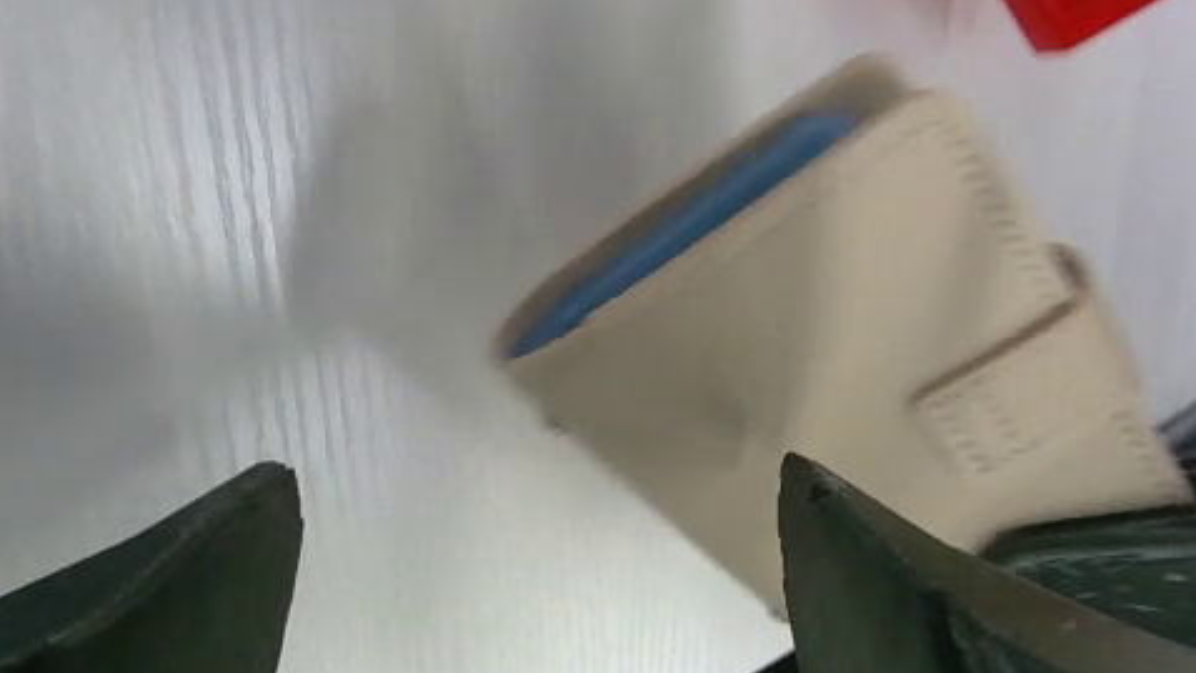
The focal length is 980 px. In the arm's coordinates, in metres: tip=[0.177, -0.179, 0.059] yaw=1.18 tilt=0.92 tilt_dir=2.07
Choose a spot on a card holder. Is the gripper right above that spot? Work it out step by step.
Card holder: pixel (884, 321)
Spot straight below the gripper: (380, 424)
Offset right in the picture: about 0.039 m
Offset up in the picture: about 0.025 m
Picture right, in the arm's axes = (cos(yaw), sin(yaw)) = (cos(1.18), sin(1.18)) = (0.381, 0.925)
Picture up, in the arm's axes = (-sin(yaw), cos(yaw)) = (-0.925, 0.381)
Move = offset right * picture right + offset up * picture up = 0.039 * (0.381, 0.925) + 0.025 * (-0.925, 0.381) = (-0.008, 0.046) m
Goal = tip + move = (0.177, -0.179) + (-0.008, 0.046) = (0.169, -0.133) m
Length of the move = sqrt((-0.008)^2 + 0.046^2) = 0.047 m
Lined up (within 0.02 m)? 0.047 >= 0.02, so no
